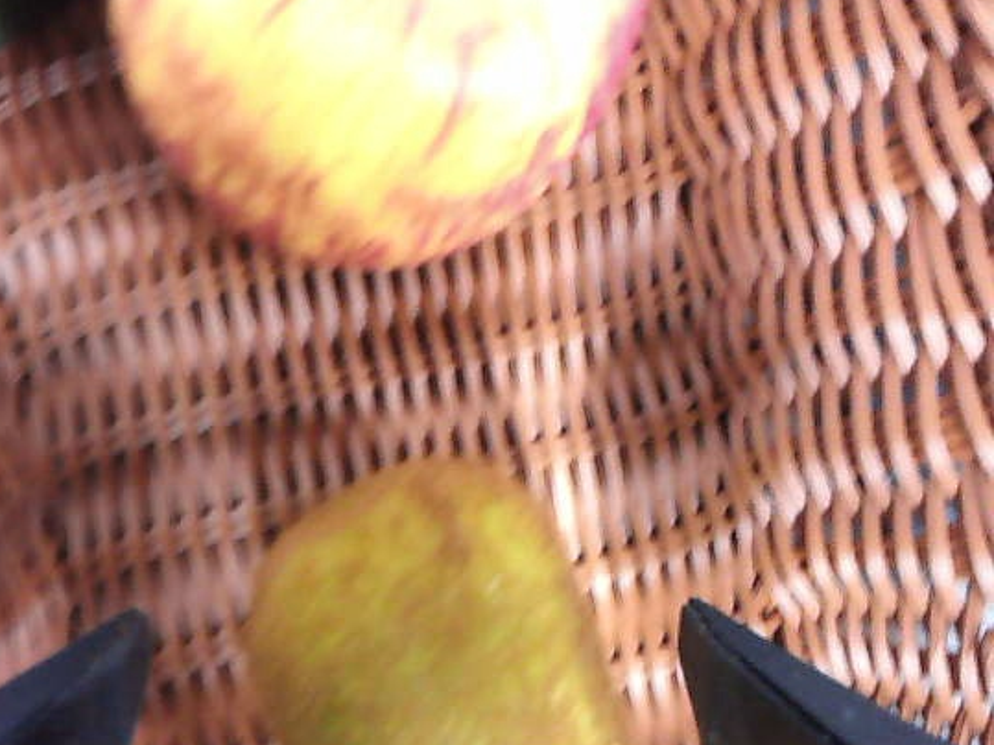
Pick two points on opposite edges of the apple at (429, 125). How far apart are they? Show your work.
True size ~ 6.0 cm
Edges: (142, 125), (589, 125)
Size in pixels = 589 - 142 = 447 px
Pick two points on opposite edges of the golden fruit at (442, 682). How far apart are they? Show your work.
True size ~ 5.0 cm
Edges: (272, 729), (599, 639)
Size in pixels = sqrt((599 - 272)**2 + (729 - 639)**2) = 339 px
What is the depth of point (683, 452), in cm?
16.6
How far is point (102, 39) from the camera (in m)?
0.15
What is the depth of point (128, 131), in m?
0.15
